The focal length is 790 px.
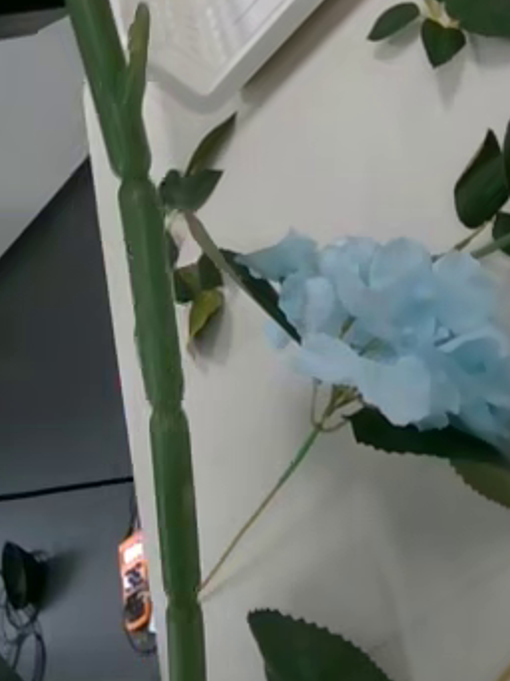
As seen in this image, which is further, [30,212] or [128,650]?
[30,212]

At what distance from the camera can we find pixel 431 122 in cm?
51.3

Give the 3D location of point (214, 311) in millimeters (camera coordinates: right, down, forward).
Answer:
(-32, -24, 619)

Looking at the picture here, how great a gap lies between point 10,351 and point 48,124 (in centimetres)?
86.7

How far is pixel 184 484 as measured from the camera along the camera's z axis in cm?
11.3

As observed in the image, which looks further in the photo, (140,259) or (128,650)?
(128,650)

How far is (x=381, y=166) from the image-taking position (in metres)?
0.534

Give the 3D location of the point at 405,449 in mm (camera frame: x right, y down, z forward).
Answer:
(68, 49, 361)

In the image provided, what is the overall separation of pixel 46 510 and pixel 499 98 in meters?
2.093

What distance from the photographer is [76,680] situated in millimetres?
1920

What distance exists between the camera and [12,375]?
2860 mm

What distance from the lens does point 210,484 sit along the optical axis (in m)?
0.552

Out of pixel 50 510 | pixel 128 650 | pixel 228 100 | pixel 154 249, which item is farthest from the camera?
pixel 50 510

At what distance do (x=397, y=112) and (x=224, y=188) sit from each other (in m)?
0.190

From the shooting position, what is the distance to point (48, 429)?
2.507 metres

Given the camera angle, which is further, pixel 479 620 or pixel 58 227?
pixel 58 227

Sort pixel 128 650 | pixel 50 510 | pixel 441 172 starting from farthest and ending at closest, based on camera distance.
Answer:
pixel 50 510 → pixel 128 650 → pixel 441 172

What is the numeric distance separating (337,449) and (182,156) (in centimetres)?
39.7

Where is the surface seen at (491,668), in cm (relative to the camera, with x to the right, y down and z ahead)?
(10.5, 14.6, 36.1)

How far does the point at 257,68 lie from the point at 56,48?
2.206 meters

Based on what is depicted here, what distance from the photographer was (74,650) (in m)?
1.970

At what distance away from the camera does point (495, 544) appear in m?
0.380

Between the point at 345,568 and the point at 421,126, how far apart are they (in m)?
0.286
